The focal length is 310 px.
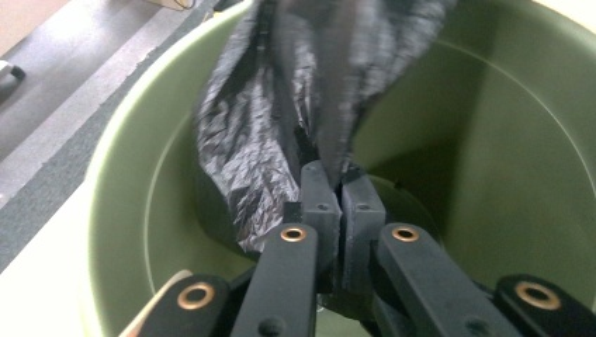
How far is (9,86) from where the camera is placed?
58.65 inches

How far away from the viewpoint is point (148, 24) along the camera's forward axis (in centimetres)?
153.1

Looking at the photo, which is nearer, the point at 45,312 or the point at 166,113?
the point at 166,113

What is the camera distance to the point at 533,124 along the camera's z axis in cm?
14.6

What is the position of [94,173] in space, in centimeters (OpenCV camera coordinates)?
(-8.7, 0.2, 13.0)

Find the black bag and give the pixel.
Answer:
(281,125)

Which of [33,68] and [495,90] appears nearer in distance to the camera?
[495,90]

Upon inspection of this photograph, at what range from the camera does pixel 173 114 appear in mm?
166

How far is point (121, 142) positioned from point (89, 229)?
0.137 feet

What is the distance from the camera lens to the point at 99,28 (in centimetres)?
159.1

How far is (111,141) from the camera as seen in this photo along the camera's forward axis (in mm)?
137

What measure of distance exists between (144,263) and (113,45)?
1741 millimetres

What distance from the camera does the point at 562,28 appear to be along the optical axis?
0.122 meters

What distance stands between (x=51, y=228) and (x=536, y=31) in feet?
1.552

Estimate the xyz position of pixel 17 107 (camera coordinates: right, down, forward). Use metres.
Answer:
(-1.307, -0.285, 1.408)

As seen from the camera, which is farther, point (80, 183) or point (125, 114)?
point (80, 183)

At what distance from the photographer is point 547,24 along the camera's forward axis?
126 millimetres

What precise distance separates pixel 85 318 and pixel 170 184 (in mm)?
76
